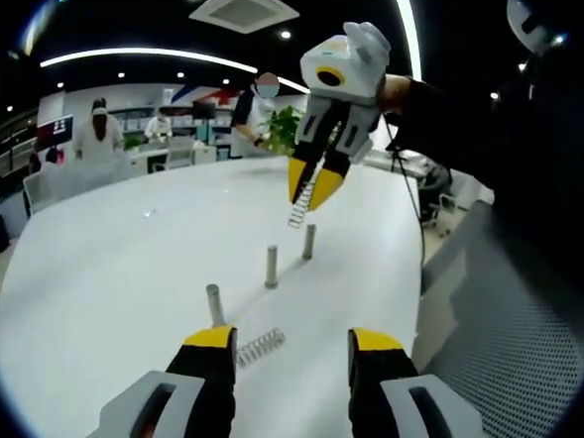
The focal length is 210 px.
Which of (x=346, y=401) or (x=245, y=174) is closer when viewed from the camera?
(x=346, y=401)

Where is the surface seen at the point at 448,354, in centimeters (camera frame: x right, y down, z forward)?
(16.7, 14.2, 14.1)

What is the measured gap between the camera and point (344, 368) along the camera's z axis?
0.515ft

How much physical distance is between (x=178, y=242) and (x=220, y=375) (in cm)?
33.3

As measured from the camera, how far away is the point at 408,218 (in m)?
0.580

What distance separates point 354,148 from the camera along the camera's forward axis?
196mm

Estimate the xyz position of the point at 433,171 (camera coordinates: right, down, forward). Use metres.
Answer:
(2.274, -0.796, 2.775)

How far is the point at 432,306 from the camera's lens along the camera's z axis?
0.231 m

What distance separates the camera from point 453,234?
0.285m

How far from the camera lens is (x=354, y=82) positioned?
15.3cm

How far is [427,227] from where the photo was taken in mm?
2804

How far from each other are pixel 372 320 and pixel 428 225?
11.174 ft

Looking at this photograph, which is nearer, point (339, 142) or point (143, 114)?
point (339, 142)

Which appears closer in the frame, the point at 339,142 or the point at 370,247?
the point at 339,142

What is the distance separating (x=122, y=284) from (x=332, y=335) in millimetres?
285

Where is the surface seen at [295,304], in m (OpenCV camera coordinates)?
(0.004, 0.103, 0.237)

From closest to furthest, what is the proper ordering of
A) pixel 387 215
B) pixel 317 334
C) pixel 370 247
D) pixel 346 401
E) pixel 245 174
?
pixel 346 401 < pixel 317 334 < pixel 370 247 < pixel 387 215 < pixel 245 174

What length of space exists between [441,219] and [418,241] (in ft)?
11.532

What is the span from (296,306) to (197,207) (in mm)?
396

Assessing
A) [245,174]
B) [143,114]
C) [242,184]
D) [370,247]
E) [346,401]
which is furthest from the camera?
[143,114]

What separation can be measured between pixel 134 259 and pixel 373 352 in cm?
35.8

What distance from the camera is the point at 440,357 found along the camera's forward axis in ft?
0.486

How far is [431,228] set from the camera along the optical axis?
9.159 ft
